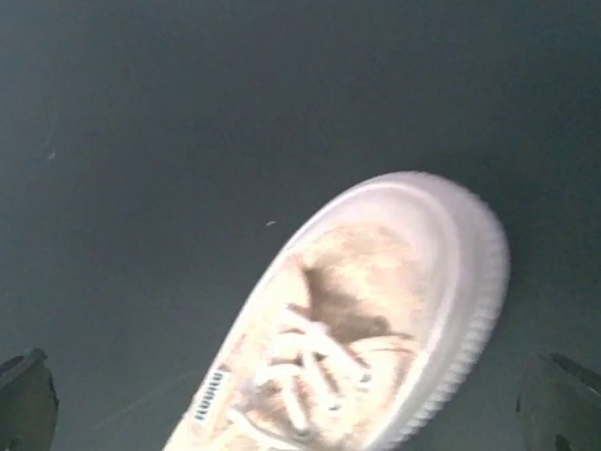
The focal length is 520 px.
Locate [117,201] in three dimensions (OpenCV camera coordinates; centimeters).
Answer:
(-14.0, -1.9, 38.8)

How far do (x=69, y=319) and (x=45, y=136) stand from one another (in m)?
0.190

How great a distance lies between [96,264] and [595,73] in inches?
13.24

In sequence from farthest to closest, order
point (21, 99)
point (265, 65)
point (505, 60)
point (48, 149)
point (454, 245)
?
point (21, 99) > point (48, 149) > point (265, 65) > point (505, 60) > point (454, 245)

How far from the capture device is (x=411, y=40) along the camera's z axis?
0.296 metres

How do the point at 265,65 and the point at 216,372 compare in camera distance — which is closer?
the point at 216,372

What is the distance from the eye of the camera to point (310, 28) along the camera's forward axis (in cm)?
33.7

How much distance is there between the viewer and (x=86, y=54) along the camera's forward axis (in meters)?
0.471

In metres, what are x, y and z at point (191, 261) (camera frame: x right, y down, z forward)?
(-0.071, 0.023, 0.334)

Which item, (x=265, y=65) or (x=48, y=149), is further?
(x=48, y=149)

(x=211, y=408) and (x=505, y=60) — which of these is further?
(x=505, y=60)

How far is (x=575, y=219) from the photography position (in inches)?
9.08

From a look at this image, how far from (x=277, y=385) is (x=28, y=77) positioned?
467mm

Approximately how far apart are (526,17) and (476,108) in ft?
0.177

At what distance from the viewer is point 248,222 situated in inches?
12.59

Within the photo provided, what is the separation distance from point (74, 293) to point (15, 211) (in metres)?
0.133

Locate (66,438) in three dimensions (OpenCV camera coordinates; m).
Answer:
(-0.160, 0.146, 0.348)

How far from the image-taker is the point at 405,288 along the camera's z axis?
21.0 centimetres

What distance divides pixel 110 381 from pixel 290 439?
0.185 meters

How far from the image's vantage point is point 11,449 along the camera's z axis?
0.081 m

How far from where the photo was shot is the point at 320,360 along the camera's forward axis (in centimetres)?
21.9

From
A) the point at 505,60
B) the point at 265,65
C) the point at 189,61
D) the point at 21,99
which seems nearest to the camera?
the point at 505,60

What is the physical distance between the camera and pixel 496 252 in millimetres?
217
